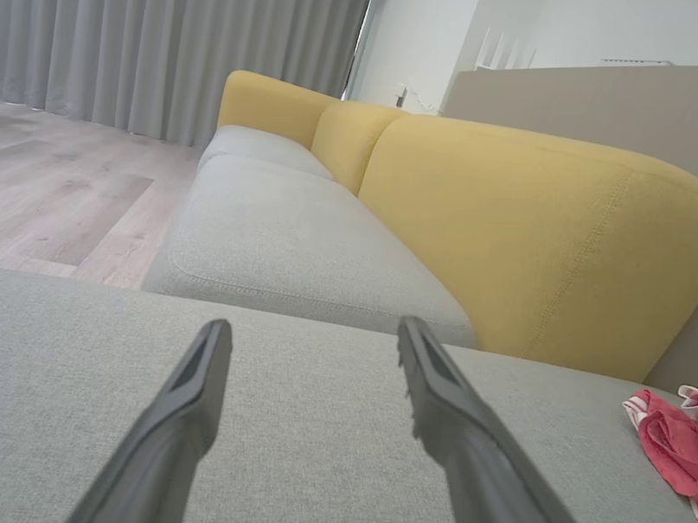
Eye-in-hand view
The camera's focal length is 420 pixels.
Point (653, 418) appears at a camera distance of 0.440 metres.
Point (329, 33) has a depth from the camera of 3.572 metres.
Straight-line distance, point (505, 125) to point (234, 188): 0.975 metres.
